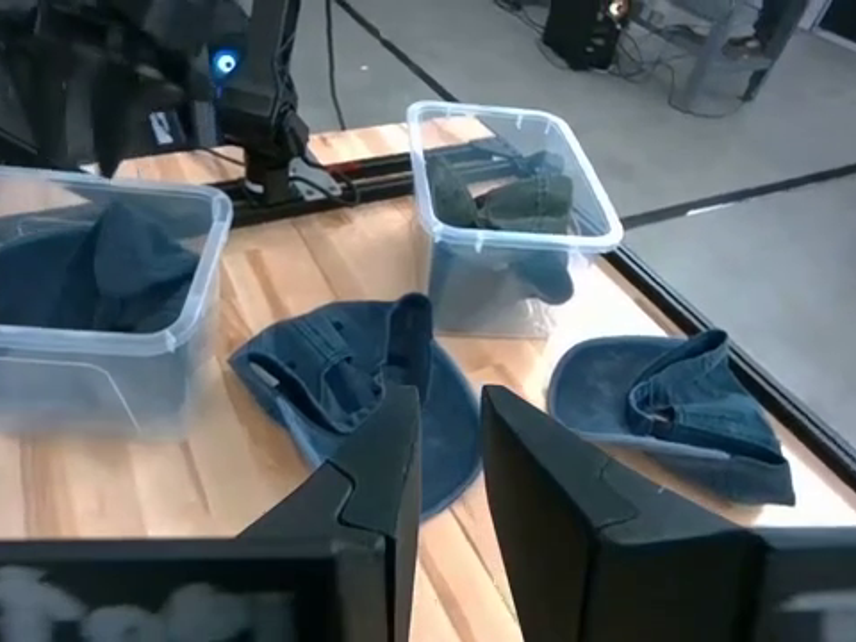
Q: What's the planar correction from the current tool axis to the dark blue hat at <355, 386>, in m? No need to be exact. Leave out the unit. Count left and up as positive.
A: (0.06, -0.19)
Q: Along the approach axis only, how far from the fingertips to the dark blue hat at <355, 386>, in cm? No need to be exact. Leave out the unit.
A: 39
